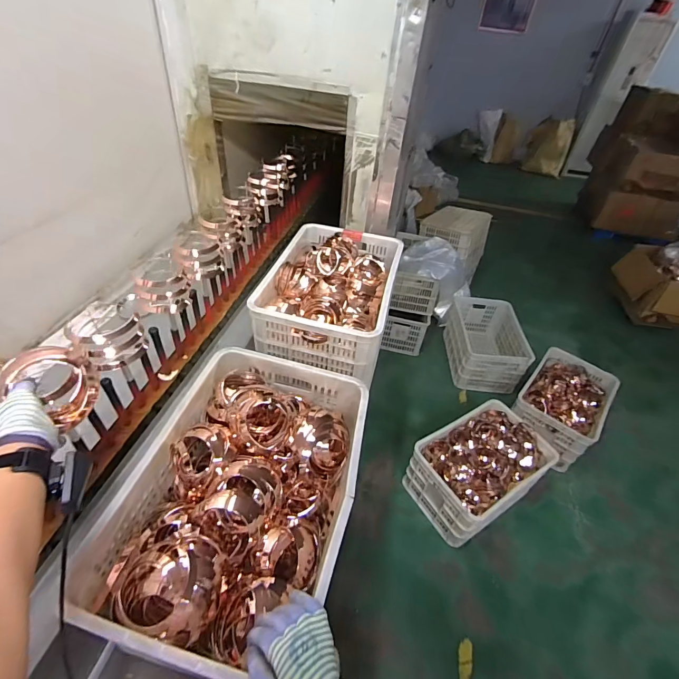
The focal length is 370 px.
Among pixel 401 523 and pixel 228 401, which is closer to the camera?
pixel 228 401

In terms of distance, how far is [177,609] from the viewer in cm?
49.8

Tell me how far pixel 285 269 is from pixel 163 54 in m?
0.806

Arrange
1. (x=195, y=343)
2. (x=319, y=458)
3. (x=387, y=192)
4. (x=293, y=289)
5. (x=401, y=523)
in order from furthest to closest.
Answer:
1. (x=401, y=523)
2. (x=387, y=192)
3. (x=293, y=289)
4. (x=195, y=343)
5. (x=319, y=458)

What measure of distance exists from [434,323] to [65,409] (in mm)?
2261

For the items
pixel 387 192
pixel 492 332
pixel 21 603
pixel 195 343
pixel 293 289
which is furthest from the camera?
pixel 492 332

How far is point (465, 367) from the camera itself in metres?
2.081

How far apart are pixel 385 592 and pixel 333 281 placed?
1.201 meters

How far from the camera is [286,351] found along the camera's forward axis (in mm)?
1053

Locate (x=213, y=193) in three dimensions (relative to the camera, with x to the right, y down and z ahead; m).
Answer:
(-0.500, -0.579, 1.463)

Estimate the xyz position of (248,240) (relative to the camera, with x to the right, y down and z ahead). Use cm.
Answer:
(-30.5, -33.3, 124.0)

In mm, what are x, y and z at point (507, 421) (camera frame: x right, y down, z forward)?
(758, 369, 1664)

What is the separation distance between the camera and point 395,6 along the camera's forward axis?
98.7 cm

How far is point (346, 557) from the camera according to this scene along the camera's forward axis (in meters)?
1.486

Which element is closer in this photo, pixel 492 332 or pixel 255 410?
pixel 255 410

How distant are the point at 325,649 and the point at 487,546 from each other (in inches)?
50.88

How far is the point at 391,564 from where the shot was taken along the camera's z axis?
1470mm

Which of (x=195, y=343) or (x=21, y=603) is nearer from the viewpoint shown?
(x=21, y=603)

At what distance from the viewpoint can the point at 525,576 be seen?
1492 millimetres

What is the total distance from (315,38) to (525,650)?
2080mm

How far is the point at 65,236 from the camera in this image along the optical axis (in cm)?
101.6

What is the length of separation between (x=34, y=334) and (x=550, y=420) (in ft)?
6.431

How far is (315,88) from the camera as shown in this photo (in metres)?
1.173
